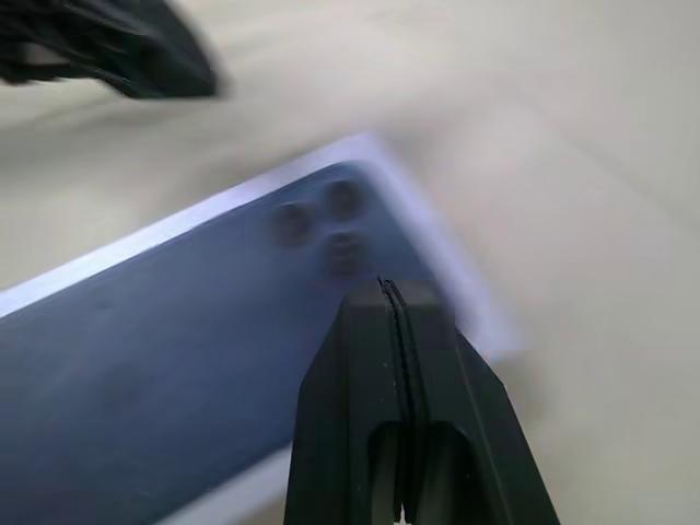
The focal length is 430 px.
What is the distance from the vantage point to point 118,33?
127 mm

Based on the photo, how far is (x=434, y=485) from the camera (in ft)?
0.20

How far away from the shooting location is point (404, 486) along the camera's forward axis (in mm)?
64

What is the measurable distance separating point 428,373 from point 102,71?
141 mm

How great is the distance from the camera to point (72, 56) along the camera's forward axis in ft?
0.45

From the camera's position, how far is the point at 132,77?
0.14 metres

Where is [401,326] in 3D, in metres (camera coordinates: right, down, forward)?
(0.010, 0.011, 0.071)

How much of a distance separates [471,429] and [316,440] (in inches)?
0.82

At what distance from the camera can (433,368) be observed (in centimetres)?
6.4

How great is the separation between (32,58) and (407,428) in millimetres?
172

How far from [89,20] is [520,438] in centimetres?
15.5

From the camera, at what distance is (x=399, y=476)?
6.2 centimetres

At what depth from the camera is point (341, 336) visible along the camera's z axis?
7.1 centimetres

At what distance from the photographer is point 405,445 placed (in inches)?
2.37

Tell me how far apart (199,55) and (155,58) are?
0.52 inches

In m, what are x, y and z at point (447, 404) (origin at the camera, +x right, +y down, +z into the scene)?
(0.014, 0.020, 0.059)

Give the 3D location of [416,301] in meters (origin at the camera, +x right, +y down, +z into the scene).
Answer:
(0.013, 0.007, 0.078)
